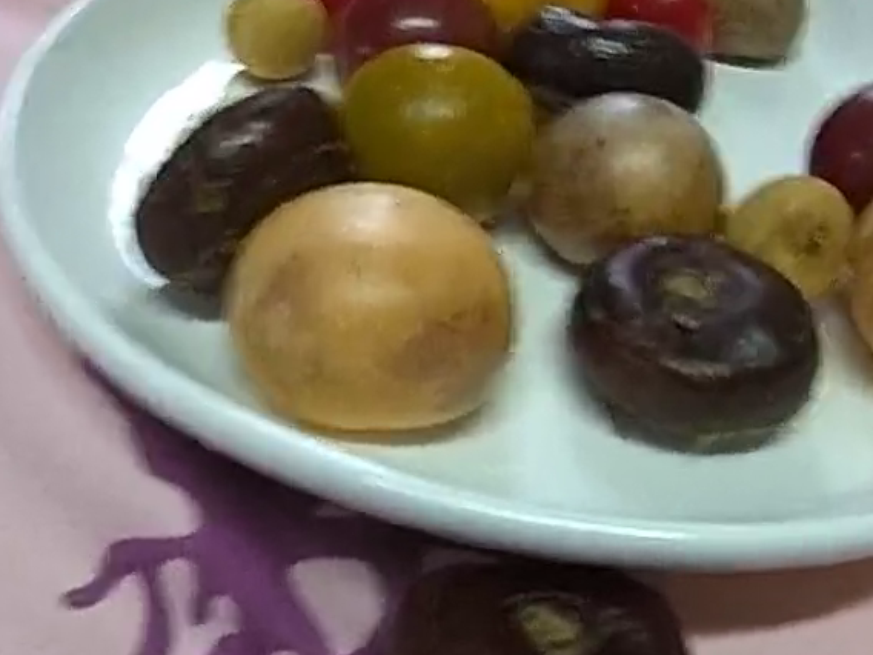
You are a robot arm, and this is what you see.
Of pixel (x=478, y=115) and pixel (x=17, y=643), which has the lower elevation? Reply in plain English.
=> Pixel (x=17, y=643) is lower.
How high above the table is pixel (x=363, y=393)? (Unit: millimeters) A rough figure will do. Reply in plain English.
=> It's 24 millimeters up.
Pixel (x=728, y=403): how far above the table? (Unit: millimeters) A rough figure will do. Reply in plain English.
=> Its height is 20 millimeters.
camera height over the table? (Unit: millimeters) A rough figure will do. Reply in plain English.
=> It's 131 millimeters up.
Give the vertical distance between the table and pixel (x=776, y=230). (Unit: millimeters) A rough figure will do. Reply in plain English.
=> It's 25 millimeters up.
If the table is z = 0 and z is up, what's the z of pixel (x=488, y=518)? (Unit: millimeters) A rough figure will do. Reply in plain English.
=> It's 34 millimeters up.
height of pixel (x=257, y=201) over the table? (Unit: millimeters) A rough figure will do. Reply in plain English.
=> It's 35 millimeters up.
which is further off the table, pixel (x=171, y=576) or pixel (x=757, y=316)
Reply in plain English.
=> Pixel (x=757, y=316) is higher.
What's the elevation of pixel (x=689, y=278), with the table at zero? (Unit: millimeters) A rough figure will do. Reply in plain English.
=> It's 26 millimeters up.
